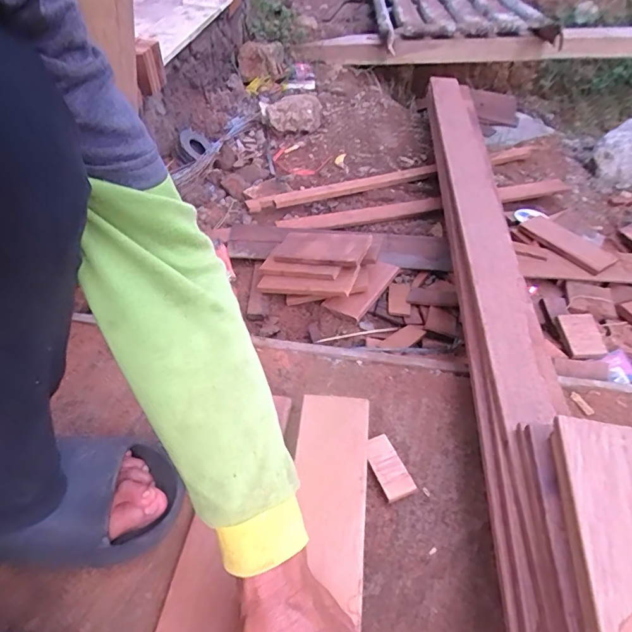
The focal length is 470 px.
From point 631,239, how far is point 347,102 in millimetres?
781

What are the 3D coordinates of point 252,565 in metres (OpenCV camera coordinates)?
(-0.040, 0.157, 0.293)

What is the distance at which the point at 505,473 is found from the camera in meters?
0.405

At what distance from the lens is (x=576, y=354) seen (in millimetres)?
611

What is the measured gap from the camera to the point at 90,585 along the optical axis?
41.1 cm

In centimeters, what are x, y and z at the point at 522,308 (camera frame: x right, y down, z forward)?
(24.4, -0.9, 55.1)

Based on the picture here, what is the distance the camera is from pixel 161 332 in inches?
10.80

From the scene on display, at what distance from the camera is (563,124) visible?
2482 mm

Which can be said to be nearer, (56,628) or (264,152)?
(56,628)

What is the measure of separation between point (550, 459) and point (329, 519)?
18.2 cm

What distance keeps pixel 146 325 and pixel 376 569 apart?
307mm

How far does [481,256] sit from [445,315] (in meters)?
0.106

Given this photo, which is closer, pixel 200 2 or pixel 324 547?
pixel 324 547

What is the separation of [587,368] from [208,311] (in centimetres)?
52.0

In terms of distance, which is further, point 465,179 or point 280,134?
point 280,134

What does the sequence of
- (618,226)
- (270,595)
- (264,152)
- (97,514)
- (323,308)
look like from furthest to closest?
1. (264,152)
2. (618,226)
3. (323,308)
4. (97,514)
5. (270,595)

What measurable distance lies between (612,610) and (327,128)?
107.0cm

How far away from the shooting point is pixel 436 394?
1.782ft

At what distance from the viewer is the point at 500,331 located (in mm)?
509

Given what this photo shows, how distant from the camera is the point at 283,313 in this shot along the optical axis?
0.717 meters

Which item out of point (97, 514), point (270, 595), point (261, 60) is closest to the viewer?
point (270, 595)

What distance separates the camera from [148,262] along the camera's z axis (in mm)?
260

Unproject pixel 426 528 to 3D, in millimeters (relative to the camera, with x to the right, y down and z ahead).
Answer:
(105, 200, 441)
